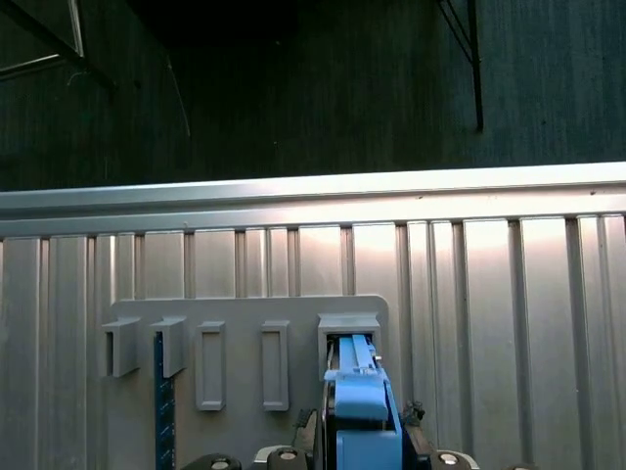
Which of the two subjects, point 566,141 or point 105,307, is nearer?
point 105,307

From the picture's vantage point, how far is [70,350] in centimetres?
28.9

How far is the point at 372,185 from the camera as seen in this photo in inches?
10.89

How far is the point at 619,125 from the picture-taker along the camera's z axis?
1.020 meters

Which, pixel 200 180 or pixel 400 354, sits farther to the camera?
pixel 200 180

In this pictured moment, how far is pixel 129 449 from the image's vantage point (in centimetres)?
27.7

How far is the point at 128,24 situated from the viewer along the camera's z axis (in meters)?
1.143

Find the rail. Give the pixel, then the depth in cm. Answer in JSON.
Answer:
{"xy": [361, 393], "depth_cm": 13.7}

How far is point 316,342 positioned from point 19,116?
133.0cm

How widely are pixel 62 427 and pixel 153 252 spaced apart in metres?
0.149

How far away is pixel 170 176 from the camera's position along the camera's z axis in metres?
1.113

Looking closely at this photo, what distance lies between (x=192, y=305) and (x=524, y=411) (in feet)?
0.808

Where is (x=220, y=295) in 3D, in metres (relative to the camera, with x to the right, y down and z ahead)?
(-0.067, 0.041, 0.283)

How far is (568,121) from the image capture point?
102.8 cm

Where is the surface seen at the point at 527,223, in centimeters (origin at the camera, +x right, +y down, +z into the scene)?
(15.2, -1.1, 27.2)

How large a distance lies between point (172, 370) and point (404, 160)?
91.3cm

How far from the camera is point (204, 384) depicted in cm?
26.9

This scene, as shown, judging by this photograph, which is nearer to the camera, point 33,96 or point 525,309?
point 525,309
